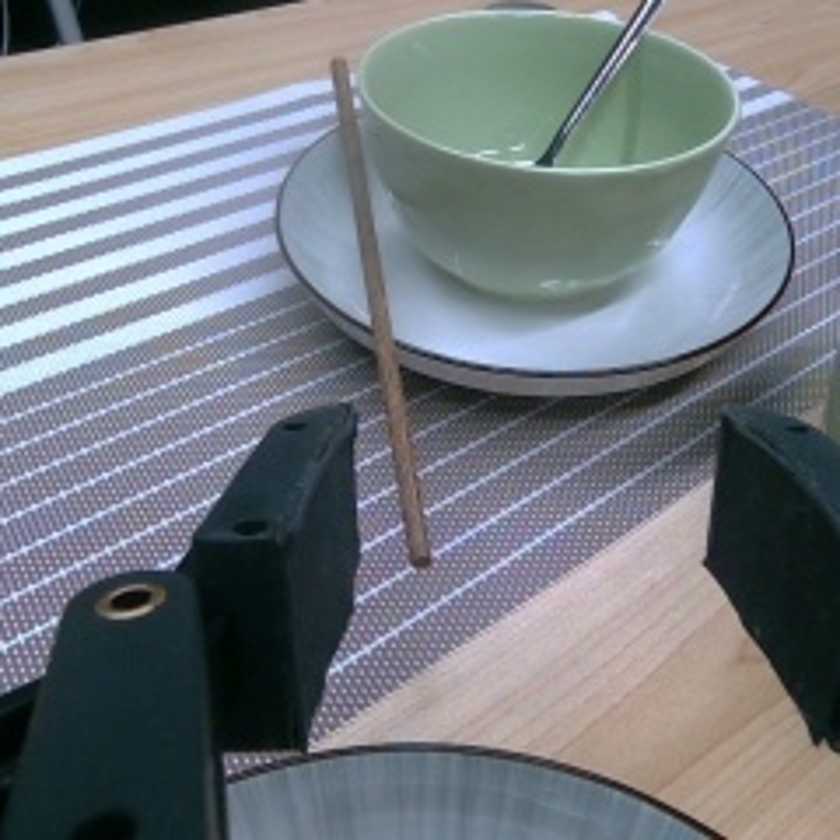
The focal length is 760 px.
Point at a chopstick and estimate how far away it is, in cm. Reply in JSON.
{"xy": [397, 449], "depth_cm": 18.8}
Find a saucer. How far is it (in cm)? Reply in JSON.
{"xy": [607, 341], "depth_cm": 25.8}
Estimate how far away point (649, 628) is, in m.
0.193
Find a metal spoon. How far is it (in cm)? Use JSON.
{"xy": [628, 43], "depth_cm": 27.3}
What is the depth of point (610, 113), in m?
0.287
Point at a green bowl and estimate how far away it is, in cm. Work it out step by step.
Location: (537, 232)
Opposite edges: (369, 154), (719, 154)
Apparent size = 719 − 369 = 350 px
Actual size ≈ 10.3 cm
Depth = focal length × actual size ÷ apparent size = 760 × 10.3 ÷ 350 = 22.4 cm
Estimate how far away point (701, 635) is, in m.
0.192
